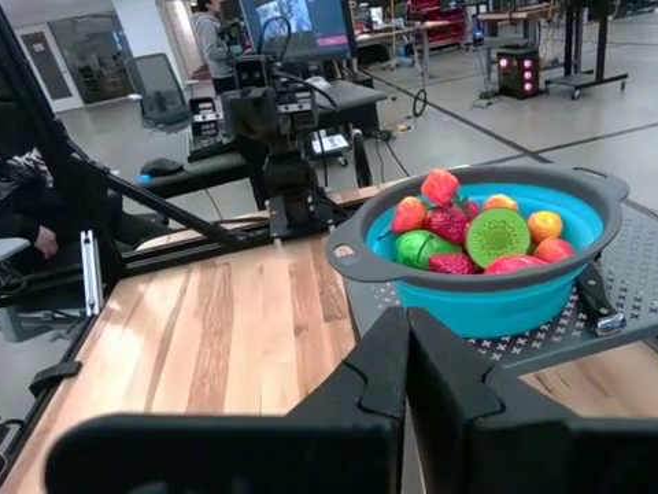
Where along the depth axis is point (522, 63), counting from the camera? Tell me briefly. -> Point (522, 63) sits about 179.4 in away.
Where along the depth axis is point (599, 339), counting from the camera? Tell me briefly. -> Point (599, 339) sits about 12.1 in away.
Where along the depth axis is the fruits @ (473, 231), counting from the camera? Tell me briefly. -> The fruits @ (473, 231) sits about 13.4 in away.
